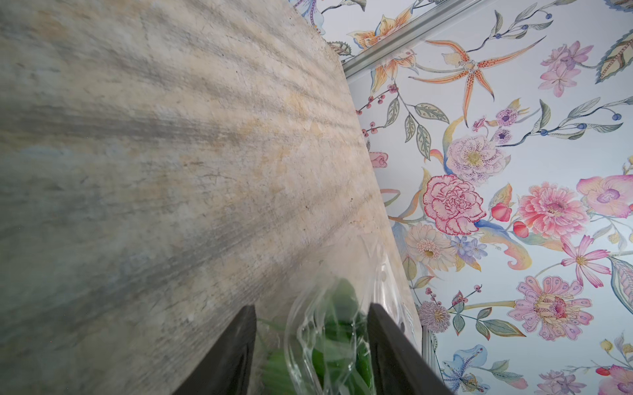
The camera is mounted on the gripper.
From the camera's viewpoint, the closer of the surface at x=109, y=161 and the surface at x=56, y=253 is the surface at x=56, y=253.
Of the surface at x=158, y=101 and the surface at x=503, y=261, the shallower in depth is the surface at x=158, y=101.
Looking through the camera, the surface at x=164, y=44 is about 0.146 m away.
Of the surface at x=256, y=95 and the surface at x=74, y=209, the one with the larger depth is the surface at x=256, y=95.
